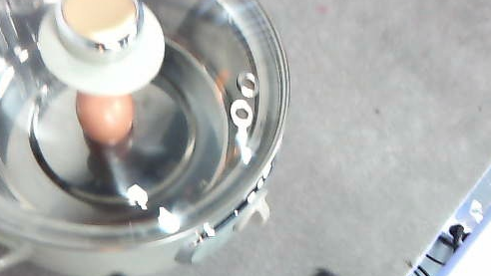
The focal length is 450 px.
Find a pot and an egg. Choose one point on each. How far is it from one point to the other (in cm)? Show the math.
Pot: pixel (43, 248), depth ≈ 26.1 cm
Egg: pixel (104, 119), depth ≈ 33.0 cm
Difference in the image plane ≈ 8.8 cm
Depth difference = 33.0 - 26.1 = 6.9 cm
Total distance = √(difference in the image plane² + depth difference²) = √(8.8² + 6.9²) = 11.2 cm
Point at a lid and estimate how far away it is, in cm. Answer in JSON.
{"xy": [193, 74], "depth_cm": 39.6}
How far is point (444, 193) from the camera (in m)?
0.47
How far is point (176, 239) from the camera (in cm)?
26.8
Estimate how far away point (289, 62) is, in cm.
47.9
